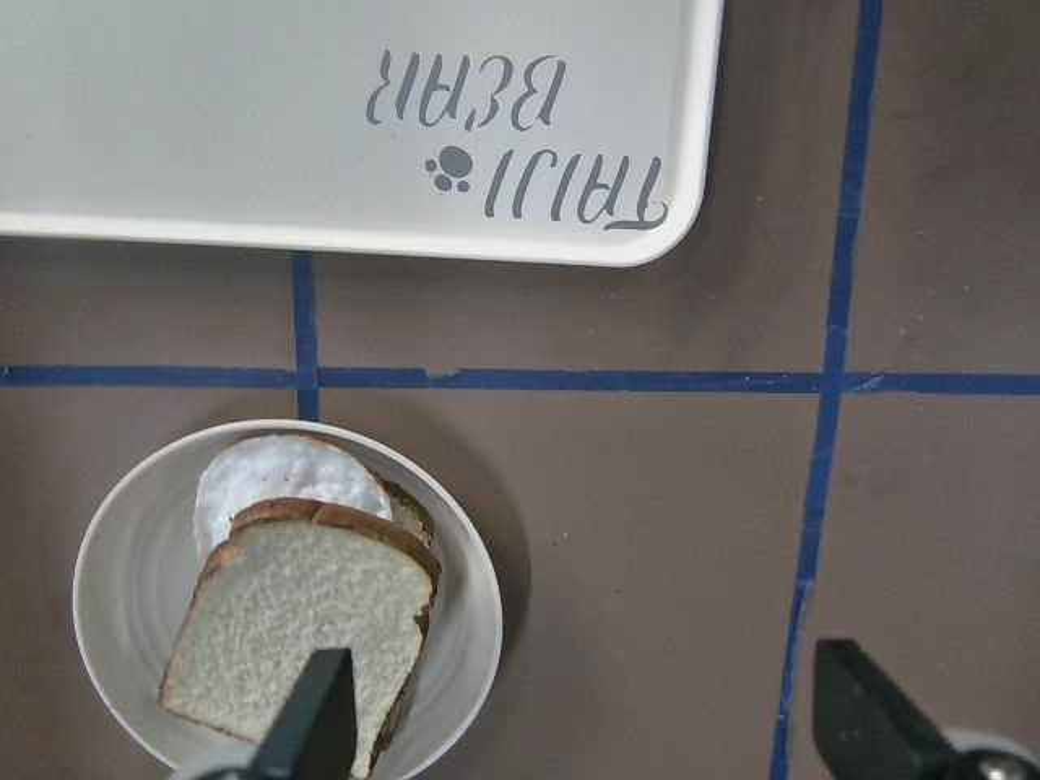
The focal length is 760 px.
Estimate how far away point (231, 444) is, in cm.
34.6
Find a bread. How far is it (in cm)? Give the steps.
Position in the image: (309, 576)
Edges: (196, 587), (415, 665)
Size in pixels = √((415 - 196)² + (665 - 587)²) = 232 px
True size ≈ 10.1 cm
Depth = focal length · true size / size in pixels = 760 · 10.1 / 232 = 33.1 cm
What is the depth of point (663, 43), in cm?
31.9
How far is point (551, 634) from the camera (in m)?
0.382
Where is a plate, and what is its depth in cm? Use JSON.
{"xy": [138, 564], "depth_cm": 36.5}
